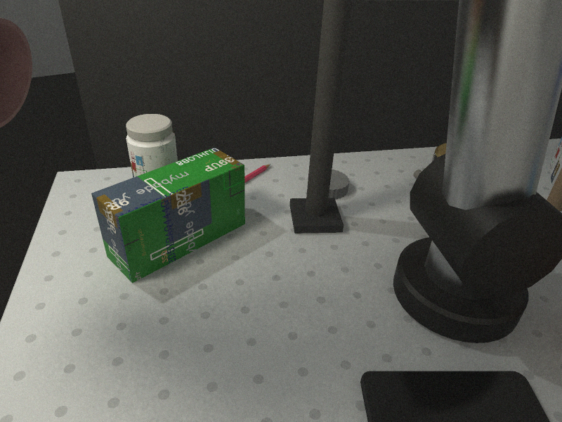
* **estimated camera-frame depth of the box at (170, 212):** 484 millimetres
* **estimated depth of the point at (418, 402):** 380 millimetres
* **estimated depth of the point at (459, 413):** 373 millimetres
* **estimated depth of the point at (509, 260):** 392 millimetres
